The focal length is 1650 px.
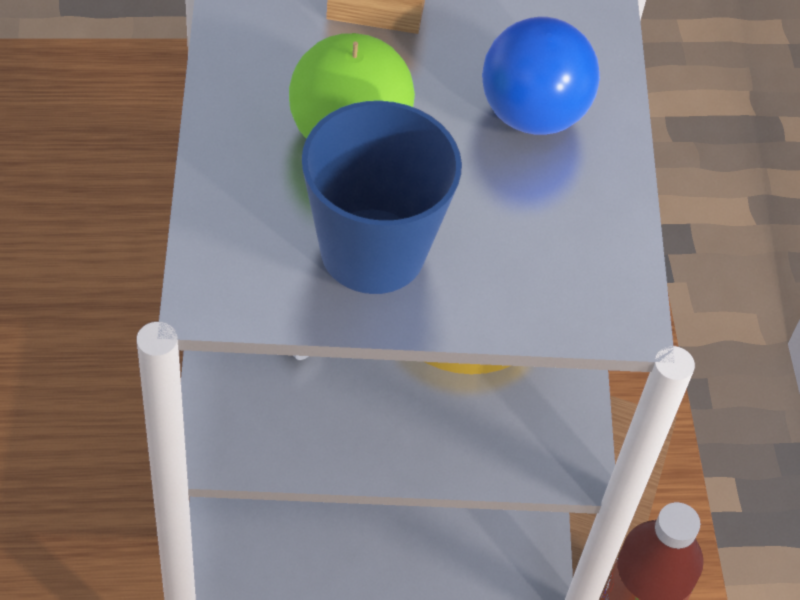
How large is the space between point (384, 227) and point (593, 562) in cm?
34.1

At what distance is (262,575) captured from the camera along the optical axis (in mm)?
1149

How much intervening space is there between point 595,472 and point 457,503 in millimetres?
89

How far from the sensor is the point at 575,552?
137.2 centimetres

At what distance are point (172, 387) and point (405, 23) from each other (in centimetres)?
26.9

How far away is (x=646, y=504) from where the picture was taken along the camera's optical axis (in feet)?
4.60

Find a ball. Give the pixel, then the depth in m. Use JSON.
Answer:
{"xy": [540, 75], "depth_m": 0.907}

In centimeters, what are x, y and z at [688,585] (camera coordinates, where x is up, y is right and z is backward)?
(-21.0, 21.2, -121.2)

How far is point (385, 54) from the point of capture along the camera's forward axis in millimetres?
903

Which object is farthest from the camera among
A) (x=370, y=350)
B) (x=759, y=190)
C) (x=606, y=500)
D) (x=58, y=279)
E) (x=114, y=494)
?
(x=759, y=190)

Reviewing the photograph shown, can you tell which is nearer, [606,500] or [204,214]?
[204,214]

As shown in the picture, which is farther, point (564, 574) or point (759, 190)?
point (759, 190)

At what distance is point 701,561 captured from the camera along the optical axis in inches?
48.07

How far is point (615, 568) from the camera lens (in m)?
1.25

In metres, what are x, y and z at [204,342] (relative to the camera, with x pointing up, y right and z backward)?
(-0.022, -0.102, -0.863)

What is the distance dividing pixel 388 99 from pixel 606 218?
142mm

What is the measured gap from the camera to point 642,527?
122.2cm

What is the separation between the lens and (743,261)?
7.644 feet
